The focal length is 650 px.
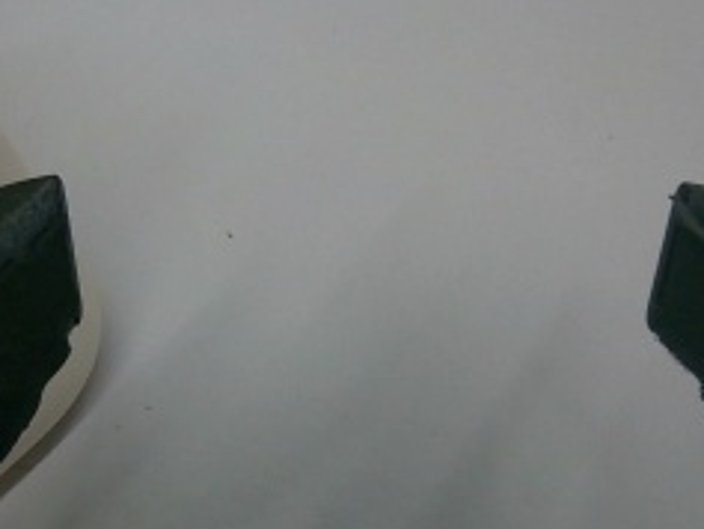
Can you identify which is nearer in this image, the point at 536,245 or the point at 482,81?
the point at 536,245

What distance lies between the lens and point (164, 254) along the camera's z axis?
183 mm

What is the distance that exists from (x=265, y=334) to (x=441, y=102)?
98mm

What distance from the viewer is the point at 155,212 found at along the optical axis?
19.6 cm

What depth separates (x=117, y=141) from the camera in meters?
0.222

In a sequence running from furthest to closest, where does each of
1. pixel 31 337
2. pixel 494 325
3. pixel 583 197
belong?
1. pixel 583 197
2. pixel 494 325
3. pixel 31 337

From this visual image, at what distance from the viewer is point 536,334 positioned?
15.0 cm

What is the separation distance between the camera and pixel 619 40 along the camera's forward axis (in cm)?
21.5

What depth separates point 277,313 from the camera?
0.538ft

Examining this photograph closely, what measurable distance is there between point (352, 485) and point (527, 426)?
0.038m

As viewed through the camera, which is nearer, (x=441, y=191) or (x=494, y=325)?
(x=494, y=325)

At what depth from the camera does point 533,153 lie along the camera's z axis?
187mm

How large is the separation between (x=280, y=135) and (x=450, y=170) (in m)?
0.059

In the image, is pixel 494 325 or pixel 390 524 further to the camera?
pixel 494 325

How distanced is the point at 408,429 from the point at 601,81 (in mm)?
130

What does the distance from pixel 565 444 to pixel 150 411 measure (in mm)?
92

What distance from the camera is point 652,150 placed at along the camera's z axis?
0.181 meters

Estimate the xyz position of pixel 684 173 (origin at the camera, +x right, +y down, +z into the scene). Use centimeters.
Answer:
(8.8, -2.4, 17.4)

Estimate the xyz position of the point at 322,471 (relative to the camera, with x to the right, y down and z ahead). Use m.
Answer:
(-0.006, 0.043, 0.136)

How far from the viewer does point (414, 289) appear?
0.535 ft

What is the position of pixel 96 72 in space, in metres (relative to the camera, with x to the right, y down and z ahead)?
(-0.105, -0.079, 0.255)

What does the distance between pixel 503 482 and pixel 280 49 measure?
179 millimetres

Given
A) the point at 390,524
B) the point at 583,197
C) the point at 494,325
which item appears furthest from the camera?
the point at 583,197
